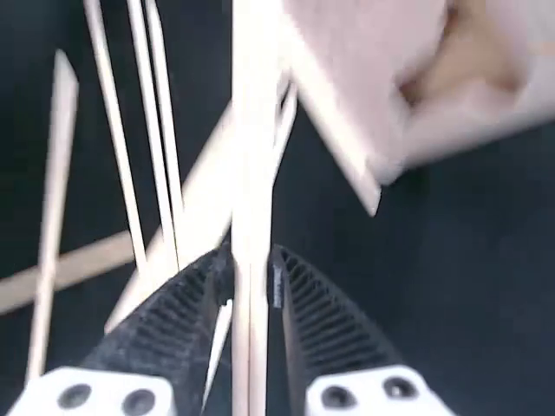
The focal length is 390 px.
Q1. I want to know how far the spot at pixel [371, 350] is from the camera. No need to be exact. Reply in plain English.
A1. The distance between the lens and the spot at pixel [371, 350] is 0.09 metres.

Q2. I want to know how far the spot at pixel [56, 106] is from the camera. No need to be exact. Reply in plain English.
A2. The distance between the lens and the spot at pixel [56, 106] is 0.22 metres.

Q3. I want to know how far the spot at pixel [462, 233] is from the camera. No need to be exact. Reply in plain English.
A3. The distance between the lens and the spot at pixel [462, 233] is 0.28 metres.

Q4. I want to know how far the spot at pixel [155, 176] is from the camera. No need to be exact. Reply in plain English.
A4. The distance between the lens and the spot at pixel [155, 176] is 0.23 metres.

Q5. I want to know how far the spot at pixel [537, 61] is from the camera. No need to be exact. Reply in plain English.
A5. The distance between the lens and the spot at pixel [537, 61] is 0.14 metres.

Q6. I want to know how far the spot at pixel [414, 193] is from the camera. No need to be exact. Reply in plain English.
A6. The distance between the lens and the spot at pixel [414, 193] is 0.27 metres.

